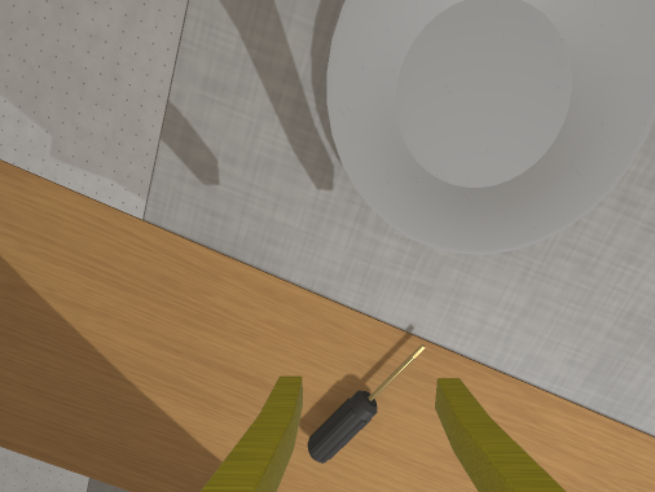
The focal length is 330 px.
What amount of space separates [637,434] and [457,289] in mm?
171

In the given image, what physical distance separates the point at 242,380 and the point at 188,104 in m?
0.173

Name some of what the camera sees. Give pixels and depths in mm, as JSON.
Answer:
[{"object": "screwdriver", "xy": [350, 418], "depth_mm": 200}]

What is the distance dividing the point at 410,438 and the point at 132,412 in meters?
0.198

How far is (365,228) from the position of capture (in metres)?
0.199

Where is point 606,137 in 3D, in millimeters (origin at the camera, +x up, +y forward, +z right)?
(57, 167, 147)

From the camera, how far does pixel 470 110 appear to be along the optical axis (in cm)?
17.9

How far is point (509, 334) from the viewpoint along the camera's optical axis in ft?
0.666

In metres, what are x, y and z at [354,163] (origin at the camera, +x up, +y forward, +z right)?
(0.043, 0.177, 0.015)

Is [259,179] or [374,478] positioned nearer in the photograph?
[259,179]

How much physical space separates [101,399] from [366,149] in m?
0.246

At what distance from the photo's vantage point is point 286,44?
0.610 ft

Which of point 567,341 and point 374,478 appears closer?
point 567,341

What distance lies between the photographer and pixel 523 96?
17.6 cm

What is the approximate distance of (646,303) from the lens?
0.192 metres

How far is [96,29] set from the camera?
0.999 metres

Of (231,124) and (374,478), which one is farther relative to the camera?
(374,478)

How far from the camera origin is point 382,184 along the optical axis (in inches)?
7.09
